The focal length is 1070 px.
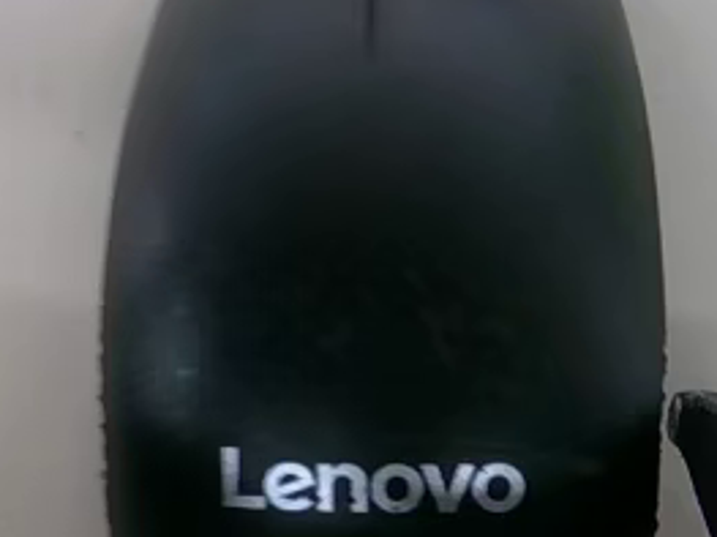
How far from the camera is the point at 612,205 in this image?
0.107 m

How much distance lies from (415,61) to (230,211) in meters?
0.025

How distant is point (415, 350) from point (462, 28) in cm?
3.8

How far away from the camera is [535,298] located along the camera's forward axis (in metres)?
0.100

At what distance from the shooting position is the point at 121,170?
0.117 meters

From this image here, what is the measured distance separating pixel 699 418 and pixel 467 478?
26 mm

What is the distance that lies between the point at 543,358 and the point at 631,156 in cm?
2.6

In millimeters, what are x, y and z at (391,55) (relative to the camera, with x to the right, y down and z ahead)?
(3, -21, 113)

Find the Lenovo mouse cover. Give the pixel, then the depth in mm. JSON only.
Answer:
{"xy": [388, 314], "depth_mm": 99}

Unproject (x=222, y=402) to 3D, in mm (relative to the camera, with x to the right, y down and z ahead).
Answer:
(-12, 12, 96)

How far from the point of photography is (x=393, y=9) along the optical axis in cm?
11.7

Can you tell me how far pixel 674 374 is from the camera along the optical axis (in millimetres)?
121

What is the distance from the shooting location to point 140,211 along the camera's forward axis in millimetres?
111

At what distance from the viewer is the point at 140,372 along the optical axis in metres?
0.101

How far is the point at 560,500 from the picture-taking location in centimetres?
9.5
